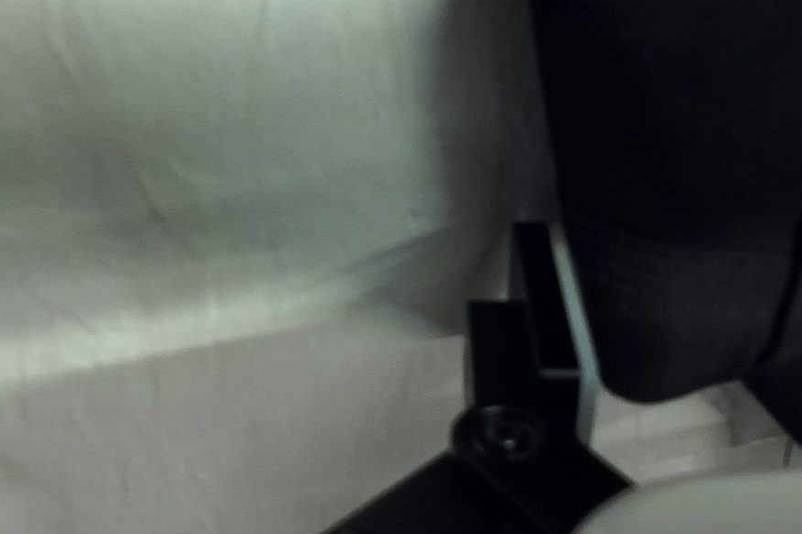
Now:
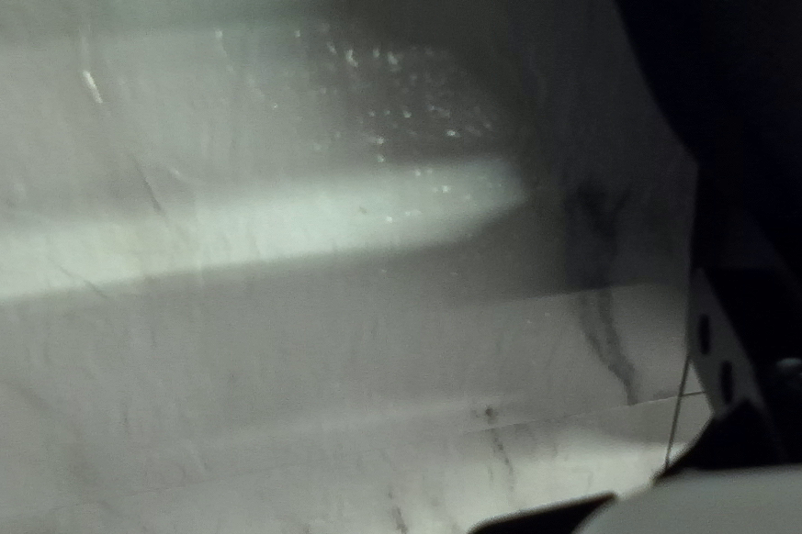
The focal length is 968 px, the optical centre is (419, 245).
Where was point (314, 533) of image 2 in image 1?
out of view
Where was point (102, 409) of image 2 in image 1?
[95, 473]
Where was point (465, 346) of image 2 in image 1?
hidden
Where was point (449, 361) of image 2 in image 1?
hidden
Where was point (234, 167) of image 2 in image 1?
[252, 161]
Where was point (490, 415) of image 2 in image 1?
hidden
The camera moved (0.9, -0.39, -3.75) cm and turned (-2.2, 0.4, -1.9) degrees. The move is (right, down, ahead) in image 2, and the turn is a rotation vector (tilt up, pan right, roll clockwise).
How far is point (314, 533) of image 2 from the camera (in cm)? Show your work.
In image 1: out of view, so can't triangulate
Estimated depth ≈ 24.2 cm
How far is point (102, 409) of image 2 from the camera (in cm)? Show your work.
In image 1: (95, 473)
Lens distortion: small
Without the rotation = (95, 473) rotated by (2.2, -0.4, 1.9) degrees = (83, 424)
Disparity in x = 83 - 102 = -19 px
Pixels from centre = 83 - 419 = -336 px
Depth = (focal length * move right - pixels from centre * move ahead) / disparity = (968 * 0.9 - (-336) * (-3.75)) / (-19) = (871.2 - 1260) / (-19) = -388.8 / (-19) = 20.5 cm
